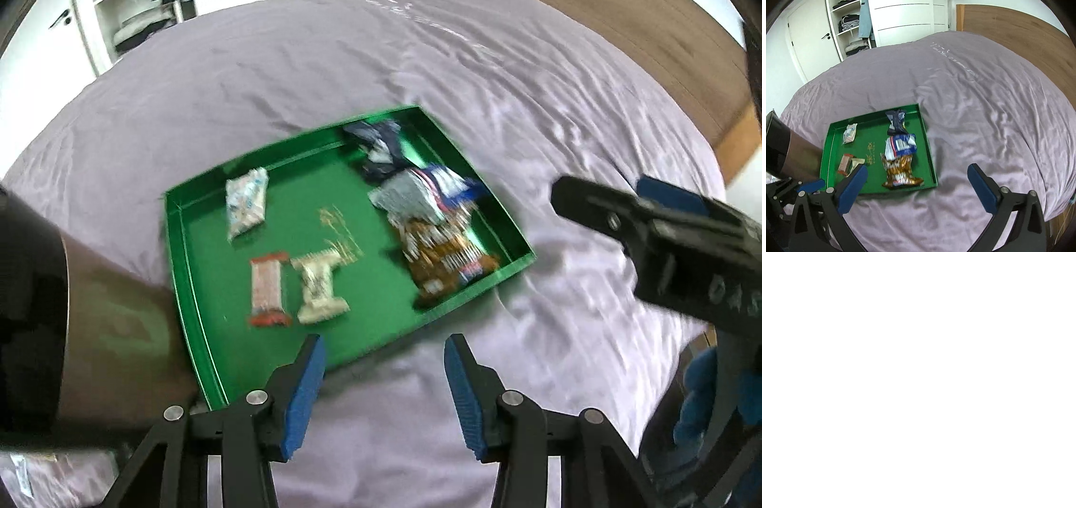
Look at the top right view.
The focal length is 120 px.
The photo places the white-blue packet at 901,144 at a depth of 23 cm.
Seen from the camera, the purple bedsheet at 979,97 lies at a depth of 33 cm.
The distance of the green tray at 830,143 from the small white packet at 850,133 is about 9 cm.
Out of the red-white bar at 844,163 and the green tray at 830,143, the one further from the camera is the green tray.
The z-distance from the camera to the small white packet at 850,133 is 29 cm.
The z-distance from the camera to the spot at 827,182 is 23 cm.
